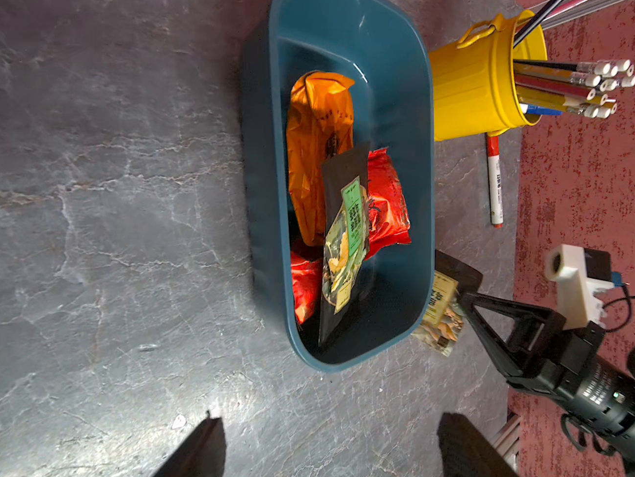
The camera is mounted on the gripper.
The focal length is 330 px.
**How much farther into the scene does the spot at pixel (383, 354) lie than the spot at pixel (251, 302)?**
11 cm

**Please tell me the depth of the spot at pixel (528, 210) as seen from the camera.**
64 cm

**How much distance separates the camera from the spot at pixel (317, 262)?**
23 cm

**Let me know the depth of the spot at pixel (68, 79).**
18 cm

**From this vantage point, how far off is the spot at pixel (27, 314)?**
18 cm

